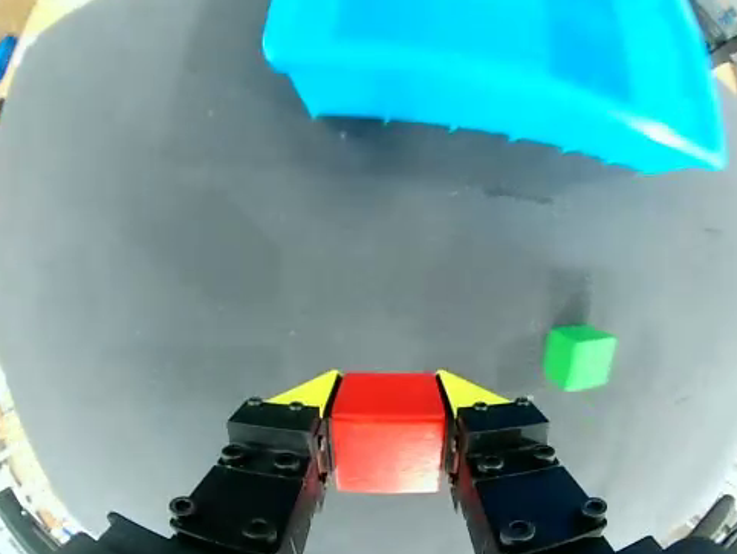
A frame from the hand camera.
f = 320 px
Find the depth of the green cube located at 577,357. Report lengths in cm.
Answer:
14.2 cm
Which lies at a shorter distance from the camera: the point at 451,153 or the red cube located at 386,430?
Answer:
the red cube located at 386,430
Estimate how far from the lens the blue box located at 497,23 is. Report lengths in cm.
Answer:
13.8 cm
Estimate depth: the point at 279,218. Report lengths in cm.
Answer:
15.6 cm
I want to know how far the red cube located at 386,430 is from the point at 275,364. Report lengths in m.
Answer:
0.100 m
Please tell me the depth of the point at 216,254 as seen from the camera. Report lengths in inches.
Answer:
6.2 in
